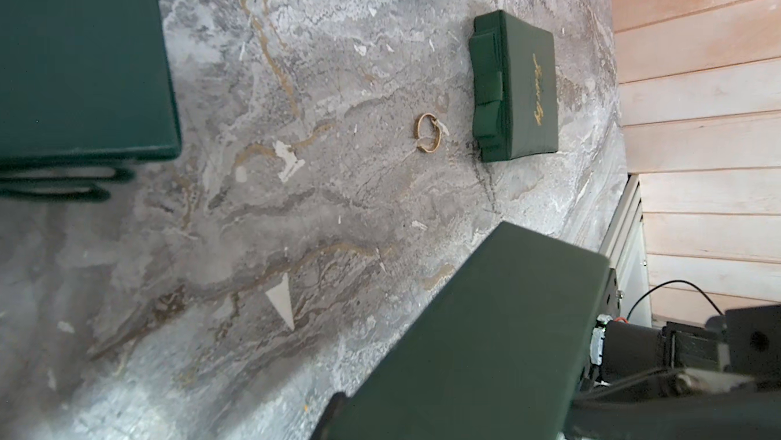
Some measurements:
Estimate how far the smaller green box at (515, 127) sits to the left or right of the gripper tips.
6.6 centimetres to the right
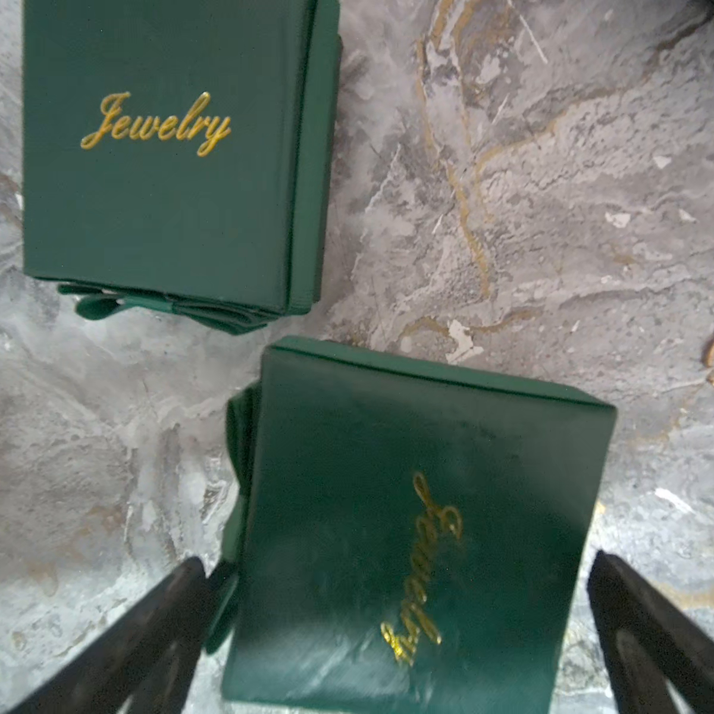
Estimate how far the dark green ribbon-bowed jewellery box at (180, 100) sits to the left or right of the gripper tips.
6.2 centimetres to the left
